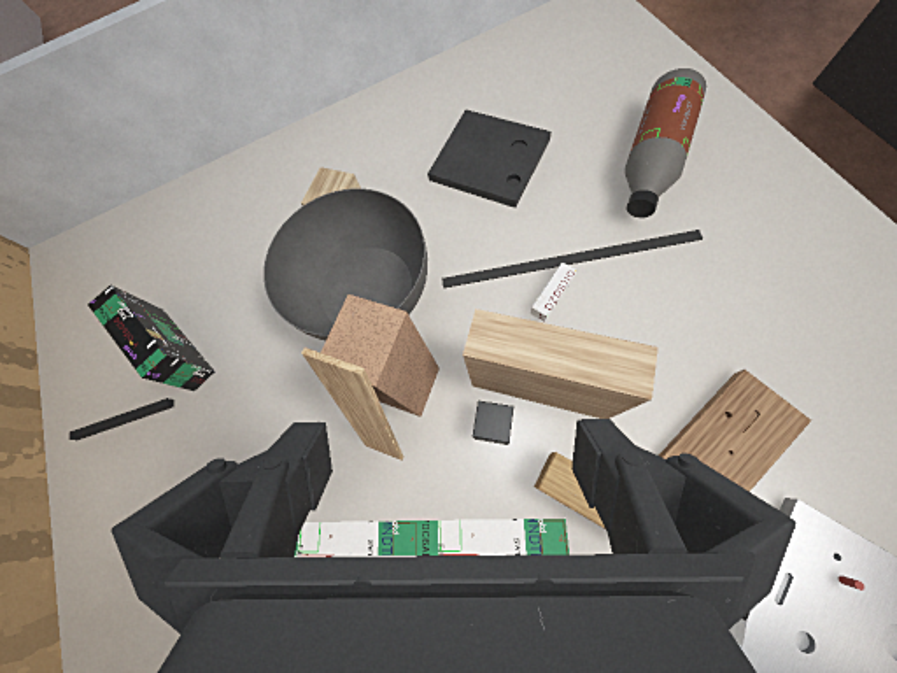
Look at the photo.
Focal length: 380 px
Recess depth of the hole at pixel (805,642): 0.6cm
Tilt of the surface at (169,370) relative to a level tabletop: 90°
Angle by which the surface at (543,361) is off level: 0°
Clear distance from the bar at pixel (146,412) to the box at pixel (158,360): 2.3cm
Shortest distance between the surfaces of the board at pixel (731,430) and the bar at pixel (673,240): 15.3cm
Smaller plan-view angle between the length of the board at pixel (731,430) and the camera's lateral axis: 42°
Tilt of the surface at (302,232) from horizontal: 80°
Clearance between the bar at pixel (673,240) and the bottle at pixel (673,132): 2.4cm
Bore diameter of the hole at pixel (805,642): 1.5cm
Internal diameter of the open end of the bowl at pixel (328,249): 16.8cm
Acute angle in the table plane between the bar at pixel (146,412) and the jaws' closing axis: 17°
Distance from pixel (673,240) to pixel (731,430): 21.2cm
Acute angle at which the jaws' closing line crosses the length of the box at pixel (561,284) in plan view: 54°
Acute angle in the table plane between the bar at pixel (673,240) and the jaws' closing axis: 8°
